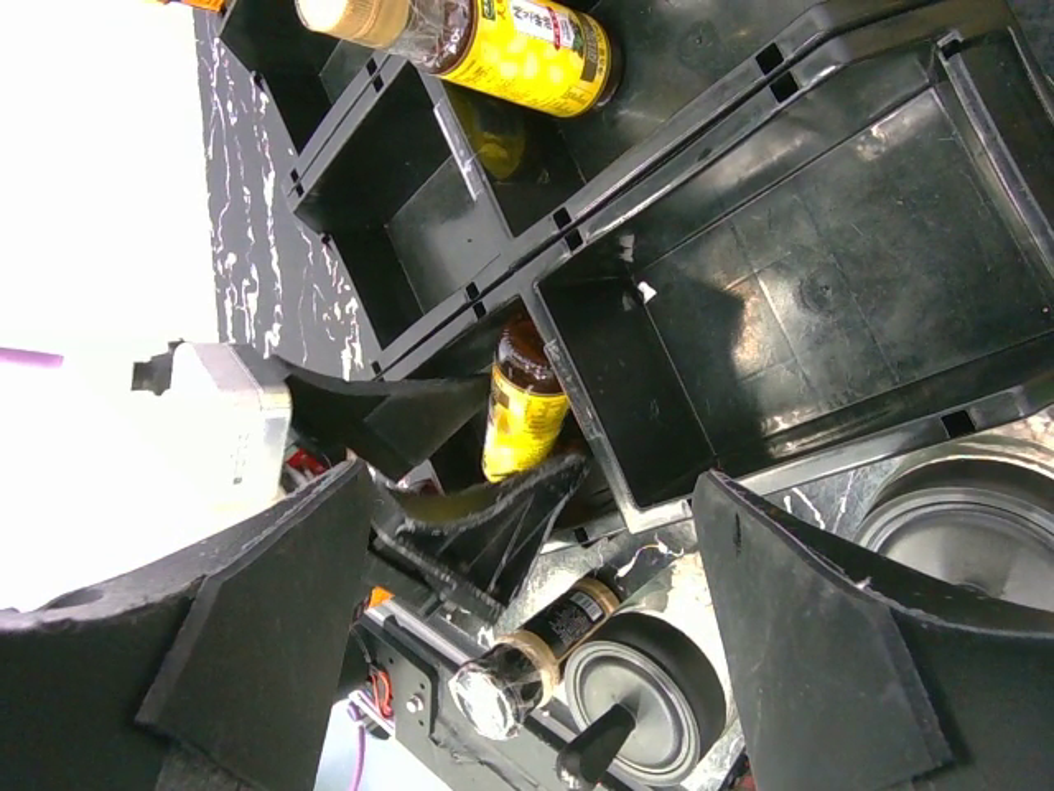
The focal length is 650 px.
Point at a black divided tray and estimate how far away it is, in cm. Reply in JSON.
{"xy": [811, 300], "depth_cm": 27.3}
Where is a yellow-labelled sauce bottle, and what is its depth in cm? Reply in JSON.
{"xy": [544, 56], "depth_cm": 26.3}
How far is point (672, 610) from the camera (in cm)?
35.9
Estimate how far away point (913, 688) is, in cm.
6.1
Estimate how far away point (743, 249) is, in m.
0.29
